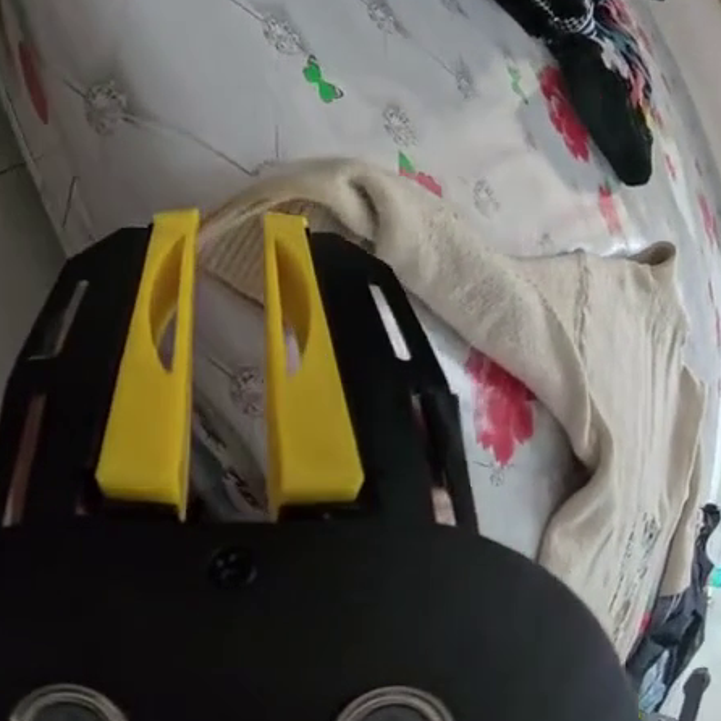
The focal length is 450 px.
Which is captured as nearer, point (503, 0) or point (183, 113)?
point (183, 113)

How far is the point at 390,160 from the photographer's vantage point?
0.33 meters

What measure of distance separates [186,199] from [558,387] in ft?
1.21

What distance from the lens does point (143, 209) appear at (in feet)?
0.81

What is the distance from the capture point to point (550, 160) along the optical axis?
1.712 feet

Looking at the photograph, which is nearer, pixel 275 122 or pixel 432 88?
pixel 275 122

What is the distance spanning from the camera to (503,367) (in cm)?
41.1

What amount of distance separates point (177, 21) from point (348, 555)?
306 mm

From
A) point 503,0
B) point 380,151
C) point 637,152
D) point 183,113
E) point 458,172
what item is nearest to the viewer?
point 183,113

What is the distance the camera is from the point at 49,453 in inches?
2.42

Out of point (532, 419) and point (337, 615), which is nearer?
point (337, 615)

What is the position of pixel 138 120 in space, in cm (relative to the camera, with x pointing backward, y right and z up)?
(-22.2, -13.2, 14.1)

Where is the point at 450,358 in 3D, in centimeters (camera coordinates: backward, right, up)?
(-36.7, 7.1, 0.0)

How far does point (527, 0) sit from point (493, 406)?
0.54m

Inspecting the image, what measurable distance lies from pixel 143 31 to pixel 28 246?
31.89 inches

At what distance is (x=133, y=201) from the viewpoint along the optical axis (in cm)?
24.8

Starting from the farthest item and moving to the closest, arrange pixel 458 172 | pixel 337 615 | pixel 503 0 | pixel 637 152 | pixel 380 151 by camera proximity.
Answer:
pixel 637 152 > pixel 503 0 > pixel 458 172 > pixel 380 151 > pixel 337 615

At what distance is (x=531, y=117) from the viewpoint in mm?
503

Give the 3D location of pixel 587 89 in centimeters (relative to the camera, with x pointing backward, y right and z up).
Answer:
(-56.9, 36.5, 36.3)

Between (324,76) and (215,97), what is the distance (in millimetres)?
98

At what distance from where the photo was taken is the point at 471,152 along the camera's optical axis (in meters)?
0.41

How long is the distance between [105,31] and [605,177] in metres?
0.73

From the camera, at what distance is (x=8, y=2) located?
213 mm
